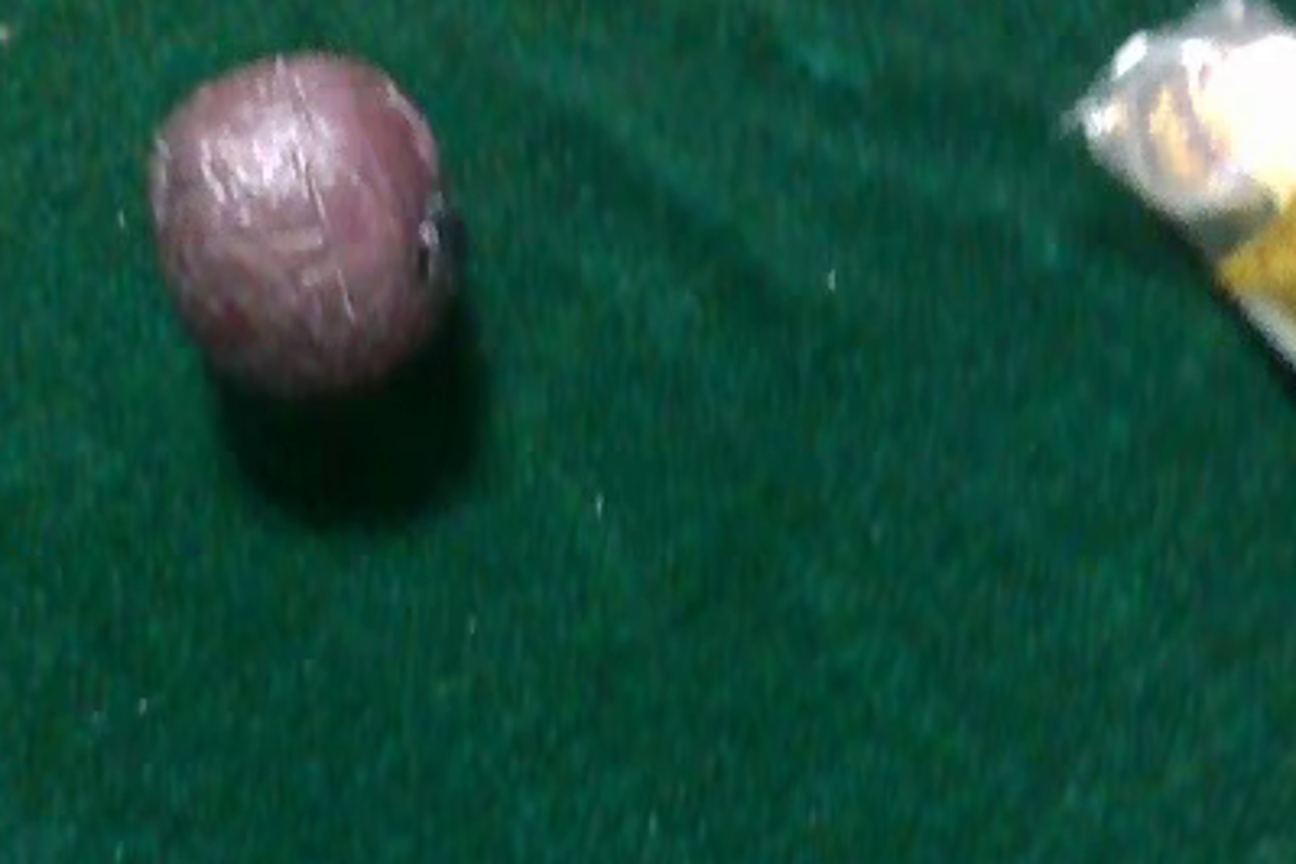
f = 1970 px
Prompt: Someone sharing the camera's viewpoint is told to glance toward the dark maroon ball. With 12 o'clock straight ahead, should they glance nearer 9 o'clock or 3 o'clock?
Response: 9 o'clock.

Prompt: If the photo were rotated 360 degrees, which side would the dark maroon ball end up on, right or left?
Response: Left.

